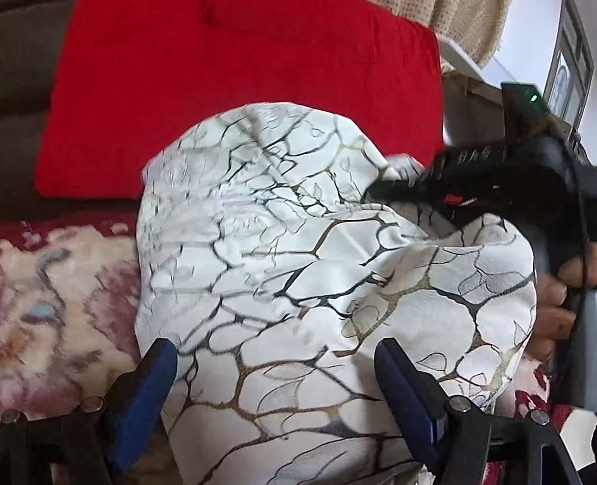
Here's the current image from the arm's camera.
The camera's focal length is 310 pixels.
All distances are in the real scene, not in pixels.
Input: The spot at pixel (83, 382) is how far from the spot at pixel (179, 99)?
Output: They're about 48.9 cm apart.
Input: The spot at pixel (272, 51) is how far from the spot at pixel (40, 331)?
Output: They're about 63.4 cm apart.
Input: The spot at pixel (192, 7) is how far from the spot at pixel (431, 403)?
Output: They're about 72.2 cm apart.
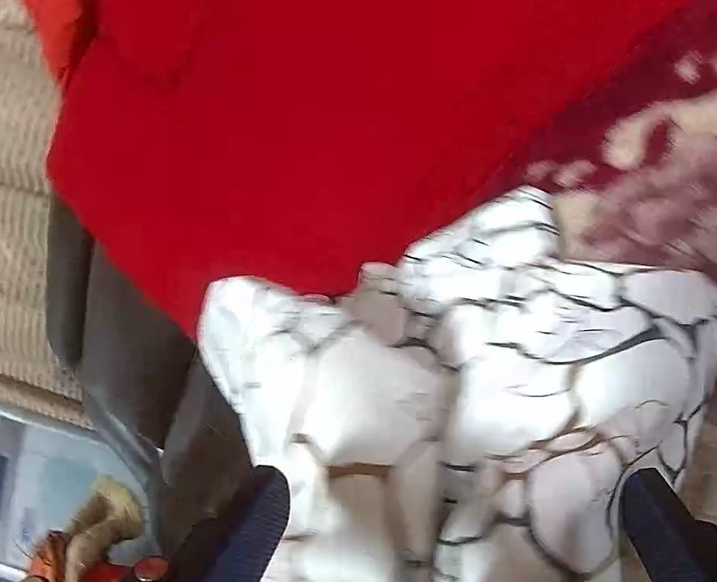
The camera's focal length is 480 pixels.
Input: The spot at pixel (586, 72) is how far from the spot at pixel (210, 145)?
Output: They're about 35.8 cm apart.
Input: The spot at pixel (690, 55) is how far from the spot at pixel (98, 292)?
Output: They're about 80.4 cm apart.
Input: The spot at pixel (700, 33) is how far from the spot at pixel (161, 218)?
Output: They're about 54.9 cm apart.
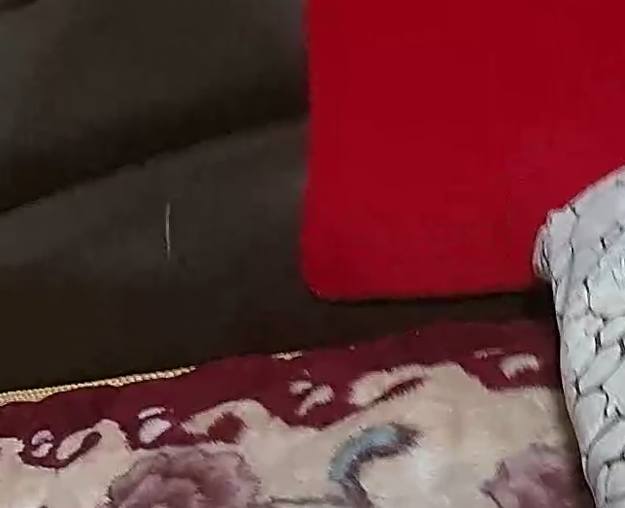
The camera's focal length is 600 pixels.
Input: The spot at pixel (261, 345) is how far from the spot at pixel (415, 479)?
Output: They're about 27.1 cm apart.
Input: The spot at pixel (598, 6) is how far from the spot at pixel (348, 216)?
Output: They're about 29.0 cm apart.
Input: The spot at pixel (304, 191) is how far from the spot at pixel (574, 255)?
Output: They're about 26.2 cm apart.
